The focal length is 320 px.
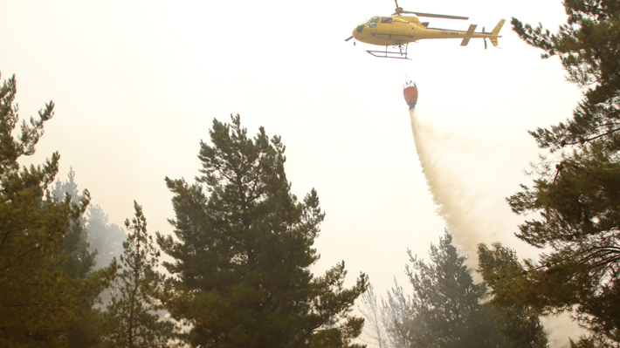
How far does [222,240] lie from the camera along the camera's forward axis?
1216 centimetres

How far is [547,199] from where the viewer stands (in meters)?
7.28

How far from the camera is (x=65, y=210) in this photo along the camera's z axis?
19.9ft

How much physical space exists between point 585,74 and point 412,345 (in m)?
20.4

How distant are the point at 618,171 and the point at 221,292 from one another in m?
11.3

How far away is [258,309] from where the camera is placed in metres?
10.8

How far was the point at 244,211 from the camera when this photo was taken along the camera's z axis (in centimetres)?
1236

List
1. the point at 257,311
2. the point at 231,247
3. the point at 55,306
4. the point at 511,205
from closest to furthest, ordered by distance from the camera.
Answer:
the point at 55,306, the point at 511,205, the point at 257,311, the point at 231,247

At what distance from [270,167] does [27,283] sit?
741 centimetres

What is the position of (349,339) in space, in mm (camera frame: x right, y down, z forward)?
(1363, 5692, 10836)

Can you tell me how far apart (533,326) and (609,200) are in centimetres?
1174

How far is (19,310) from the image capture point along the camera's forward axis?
546cm

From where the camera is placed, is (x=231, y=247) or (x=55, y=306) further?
(x=231, y=247)

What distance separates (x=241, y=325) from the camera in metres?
9.59

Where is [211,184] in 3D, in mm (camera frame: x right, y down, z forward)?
(-4284, 457, 13773)

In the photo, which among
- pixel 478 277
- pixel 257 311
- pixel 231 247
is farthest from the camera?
pixel 478 277

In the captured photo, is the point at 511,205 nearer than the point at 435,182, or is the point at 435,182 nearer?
the point at 511,205

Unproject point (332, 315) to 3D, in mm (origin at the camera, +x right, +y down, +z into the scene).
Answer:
(787, 5001, 11164)

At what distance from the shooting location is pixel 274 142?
14383mm

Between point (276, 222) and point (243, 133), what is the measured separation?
17.0 feet

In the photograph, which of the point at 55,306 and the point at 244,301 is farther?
the point at 244,301

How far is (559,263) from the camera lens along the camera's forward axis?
281 inches

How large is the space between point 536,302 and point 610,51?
246 inches
